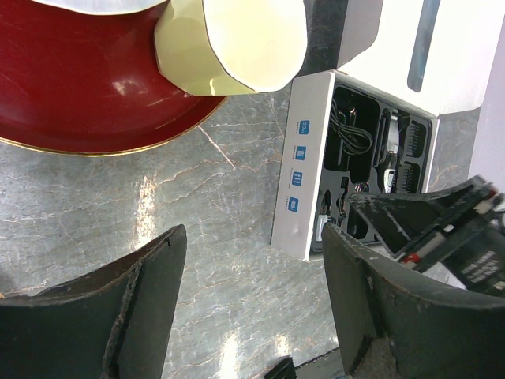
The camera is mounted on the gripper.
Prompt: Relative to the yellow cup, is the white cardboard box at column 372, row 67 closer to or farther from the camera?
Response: farther

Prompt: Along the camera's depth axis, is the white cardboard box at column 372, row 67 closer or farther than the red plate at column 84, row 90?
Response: farther

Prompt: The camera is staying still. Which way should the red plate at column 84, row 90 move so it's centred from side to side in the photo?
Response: right

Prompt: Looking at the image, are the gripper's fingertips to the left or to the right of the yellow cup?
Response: right

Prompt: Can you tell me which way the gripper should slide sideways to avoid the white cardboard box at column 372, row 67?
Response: left

